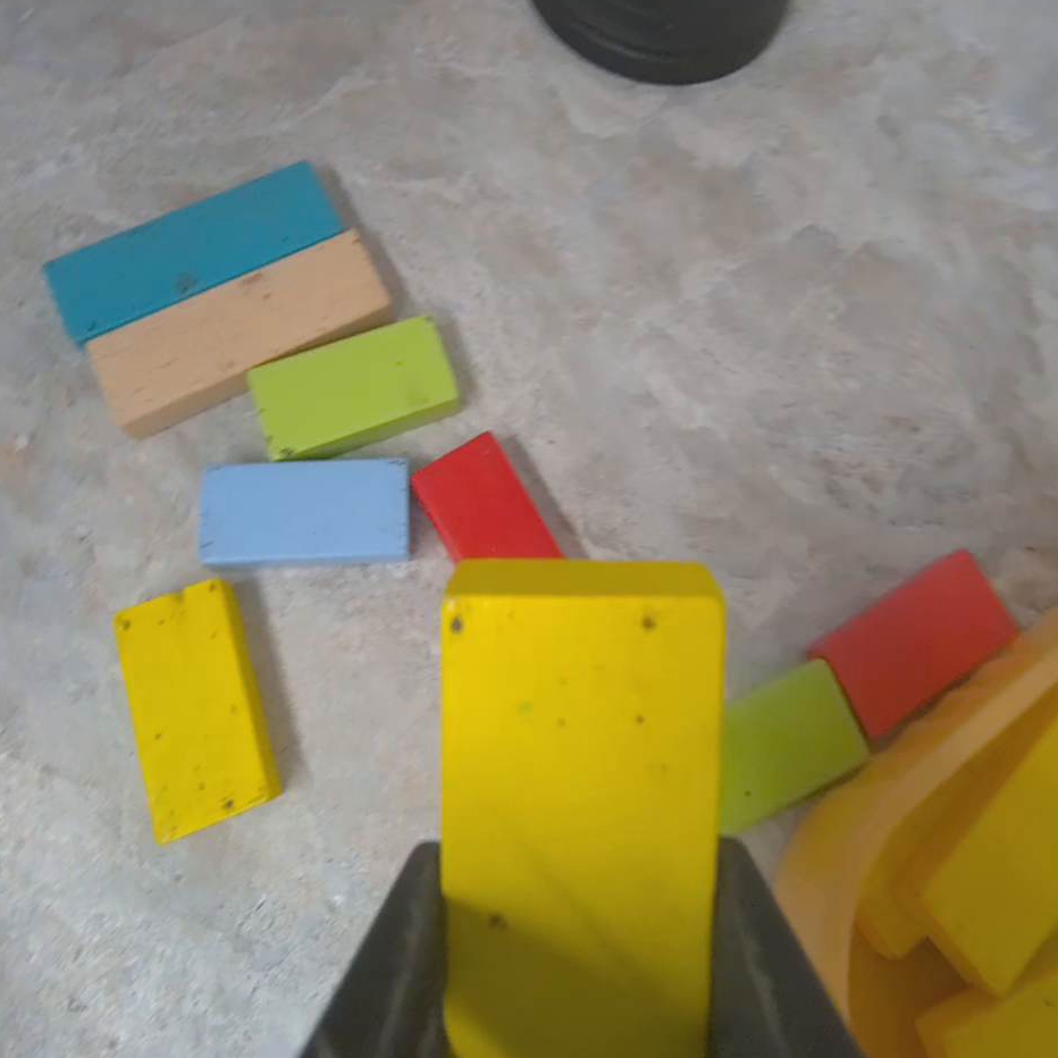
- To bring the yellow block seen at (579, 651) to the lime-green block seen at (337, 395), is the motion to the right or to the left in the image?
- Left
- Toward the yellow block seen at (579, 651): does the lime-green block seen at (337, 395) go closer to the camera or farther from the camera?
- Closer
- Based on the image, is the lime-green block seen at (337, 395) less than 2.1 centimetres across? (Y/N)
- N
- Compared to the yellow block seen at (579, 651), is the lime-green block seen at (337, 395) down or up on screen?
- Up
